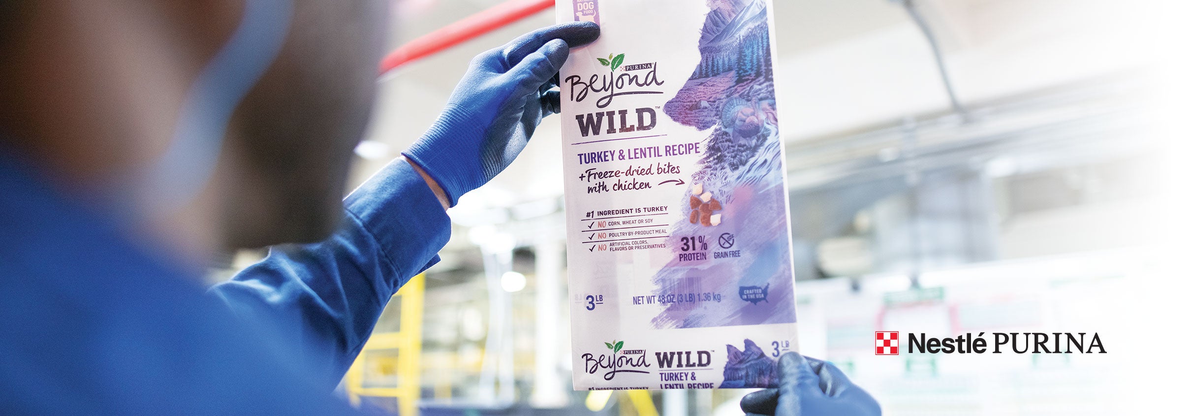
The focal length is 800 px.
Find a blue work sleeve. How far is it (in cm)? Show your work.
Location: (344, 272)
Edge pixels: (268, 336), (432, 196)
Span in the image = √((432 - 268)² + (336 - 196)²) = 216 px
Actual span ≈ 17.3 cm
Distance = focal length × actual span / span in the image = 800 × 17.3 / 216 = 64.1 cm
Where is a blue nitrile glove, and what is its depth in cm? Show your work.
Location: (497, 108)
Edge pixels: (435, 179), (573, 24)
Span in the image = √((573 - 435)² + (179 - 24)²) = 208 px
Actual span ≈ 17.8 cm
Distance = focal length × actual span / span in the image = 800 × 17.8 / 208 = 68.5 cm
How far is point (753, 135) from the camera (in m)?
0.603
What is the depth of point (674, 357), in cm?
60.6
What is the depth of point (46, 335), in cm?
36.1
